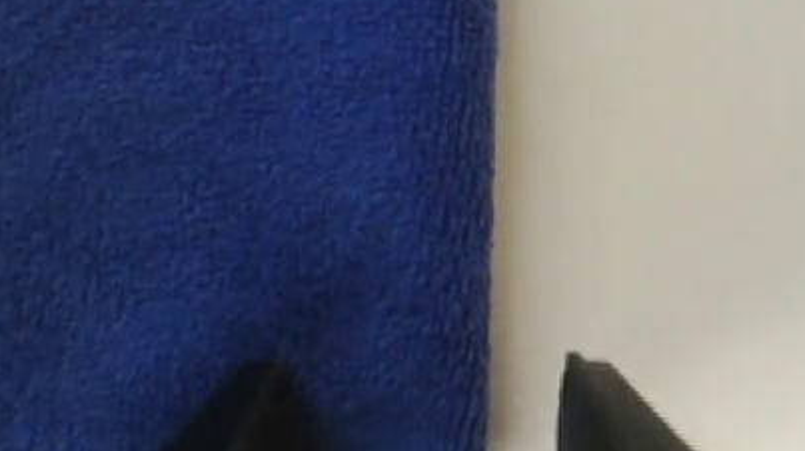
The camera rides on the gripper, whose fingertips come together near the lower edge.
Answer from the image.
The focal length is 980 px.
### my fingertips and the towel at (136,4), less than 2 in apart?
no

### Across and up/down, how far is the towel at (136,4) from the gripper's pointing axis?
1.5 in to the left, 1.8 in up

